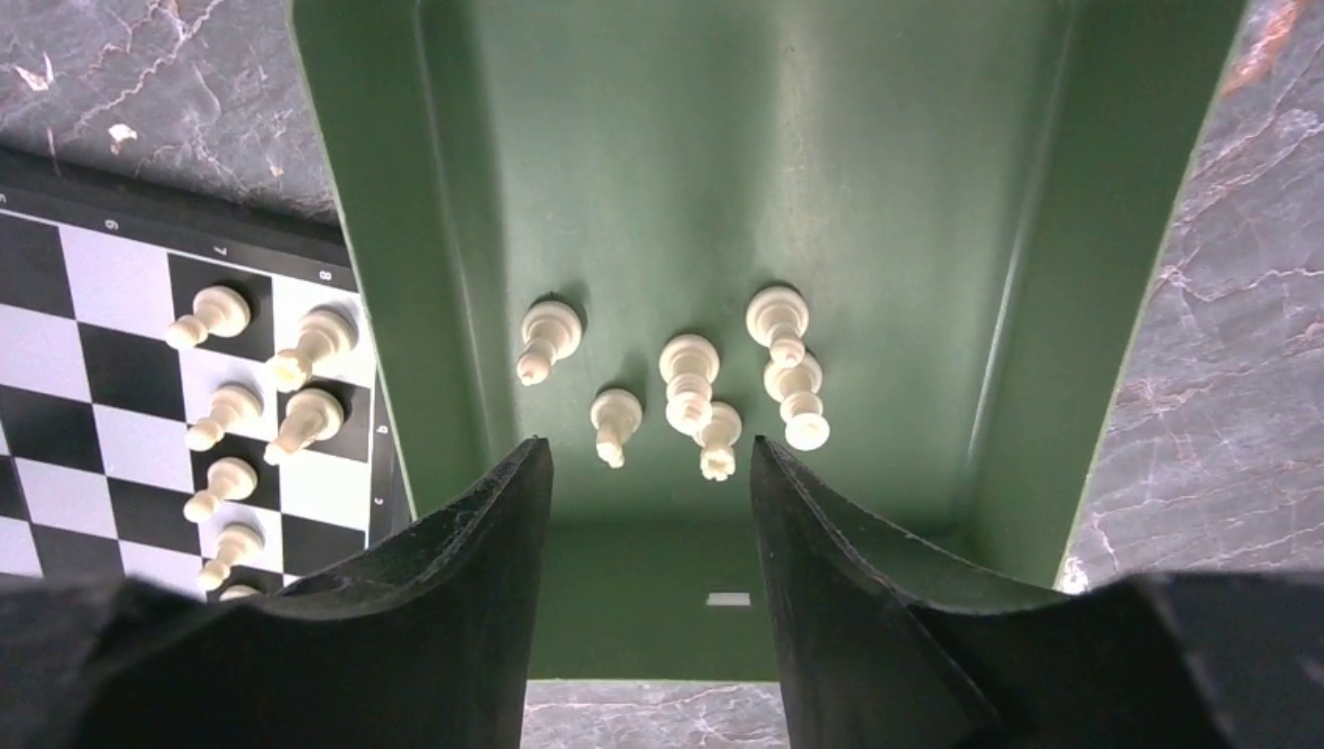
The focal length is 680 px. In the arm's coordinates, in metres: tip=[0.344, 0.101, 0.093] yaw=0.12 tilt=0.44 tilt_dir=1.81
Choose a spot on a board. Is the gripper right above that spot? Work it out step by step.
Board: at (113, 253)
Going straight down, the gripper lands at: (665, 324)
Error right in the image ≈ -0.167 m
Error up in the image ≈ 0.028 m
Image right, in the arm's axes = (cos(yaw), sin(yaw)) = (cos(0.12), sin(0.12)) = (0.993, 0.120)
Image up, in the arm's axes = (-sin(yaw), cos(yaw)) = (-0.120, 0.993)
Move = error right * image right + error up * image up = -0.167 * (0.993, 0.120) + 0.028 * (-0.120, 0.993) = (-0.169, 0.008) m
Target = tip + move = (0.344, 0.101) + (-0.169, 0.008) = (0.175, 0.109) m
Length of the move = sqrt((-0.169)^2 + 0.008^2) = 0.169 m
Lined up (within 0.02 m)? 0.169 >= 0.02, so no
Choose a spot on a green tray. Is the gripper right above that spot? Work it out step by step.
Green tray: at (636, 156)
Going straight down, the gripper lands at: (665, 324)
Error right in the image ≈ -0.008 m
Error up in the image ≈ 0.053 m
Image right, in the arm's axes = (cos(yaw), sin(yaw)) = (cos(0.12), sin(0.12)) = (0.993, 0.120)
Image up, in the arm's axes = (-sin(yaw), cos(yaw)) = (-0.120, 0.993)
Move = error right * image right + error up * image up = -0.008 * (0.993, 0.120) + 0.053 * (-0.120, 0.993) = (-0.014, 0.052) m
Target = tip + move = (0.344, 0.101) + (-0.014, 0.052) = (0.330, 0.153) m
Length of the move = sqrt((-0.014)^2 + 0.052^2) = 0.054 m
Lined up (within 0.02 m)? 0.054 >= 0.02, so no
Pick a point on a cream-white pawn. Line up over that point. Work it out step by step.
Cream-white pawn: at (222, 312)
Going straight down, the gripper lands at: (665, 324)
Error right in the image ≈ -0.132 m
Error up in the image ≈ 0.012 m
Image right, in the arm's axes = (cos(yaw), sin(yaw)) = (cos(0.12), sin(0.12)) = (0.993, 0.120)
Image up, in the arm's axes = (-sin(yaw), cos(yaw)) = (-0.120, 0.993)
Move = error right * image right + error up * image up = -0.132 * (0.993, 0.120) + 0.012 * (-0.120, 0.993) = (-0.133, -0.004) m
Target = tip + move = (0.344, 0.101) + (-0.133, -0.004) = (0.211, 0.097) m
Length of the move = sqrt((-0.133)^2 + (-0.004)^2) = 0.133 m
Lined up already (within 0.02 m)? 0.133 >= 0.02, so no
